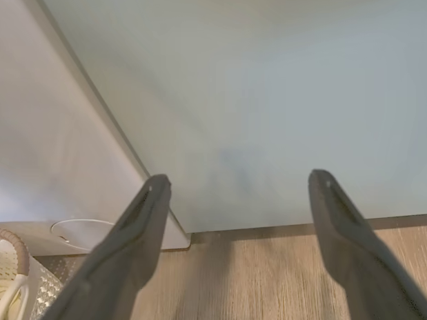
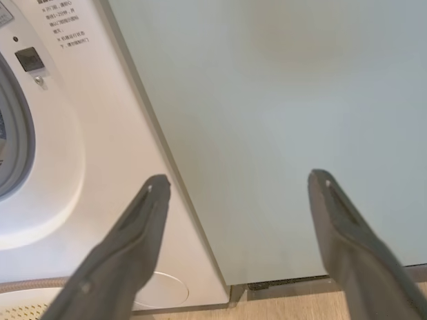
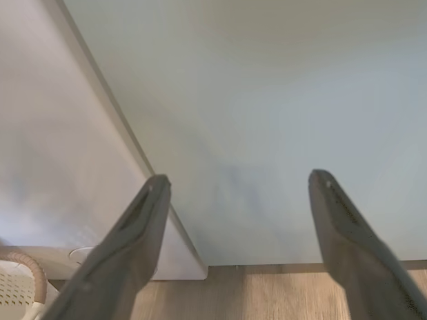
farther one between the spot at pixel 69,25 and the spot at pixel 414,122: The spot at pixel 414,122
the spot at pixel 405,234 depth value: 0.34 m
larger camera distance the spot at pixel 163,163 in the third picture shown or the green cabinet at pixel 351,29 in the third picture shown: The spot at pixel 163,163 in the third picture shown
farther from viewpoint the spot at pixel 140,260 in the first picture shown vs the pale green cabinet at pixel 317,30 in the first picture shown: The pale green cabinet at pixel 317,30 in the first picture shown
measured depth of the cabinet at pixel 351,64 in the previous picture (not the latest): 0.30 m
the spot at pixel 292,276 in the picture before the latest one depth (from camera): 0.52 m
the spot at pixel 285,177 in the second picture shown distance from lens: 0.40 m
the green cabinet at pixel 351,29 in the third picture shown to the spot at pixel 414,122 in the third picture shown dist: 0.09 m
